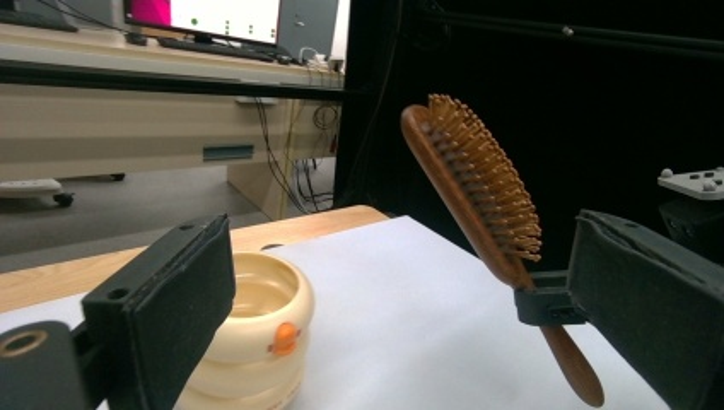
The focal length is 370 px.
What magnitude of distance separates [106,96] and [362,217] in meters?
1.008

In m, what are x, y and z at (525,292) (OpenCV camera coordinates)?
(0.105, 0.057, 0.240)

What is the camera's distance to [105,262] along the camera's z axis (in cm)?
43.2

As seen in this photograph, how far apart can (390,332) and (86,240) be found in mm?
1502

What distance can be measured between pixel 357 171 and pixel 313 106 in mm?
385

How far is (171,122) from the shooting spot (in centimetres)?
131.6

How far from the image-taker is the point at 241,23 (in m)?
1.611

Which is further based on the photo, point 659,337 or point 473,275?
point 473,275

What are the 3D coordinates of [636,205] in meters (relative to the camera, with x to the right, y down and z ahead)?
(0.755, 0.002, 1.016)

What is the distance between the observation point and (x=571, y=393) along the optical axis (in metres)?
0.358

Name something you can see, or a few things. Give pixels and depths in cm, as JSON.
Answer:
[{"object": "hairbrush", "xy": [478, 195], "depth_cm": 21.7}, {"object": "monitor", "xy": [205, 19], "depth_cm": 153.0}, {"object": "pot", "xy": [258, 342], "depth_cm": 23.5}]

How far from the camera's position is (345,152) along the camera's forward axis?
1.543m

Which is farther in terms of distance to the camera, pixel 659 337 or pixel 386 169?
pixel 386 169

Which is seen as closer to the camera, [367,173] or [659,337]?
[659,337]

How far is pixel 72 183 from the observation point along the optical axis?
178.4 centimetres

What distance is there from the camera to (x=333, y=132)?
1793 millimetres

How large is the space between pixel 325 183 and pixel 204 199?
0.653 m

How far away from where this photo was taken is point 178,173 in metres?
2.110
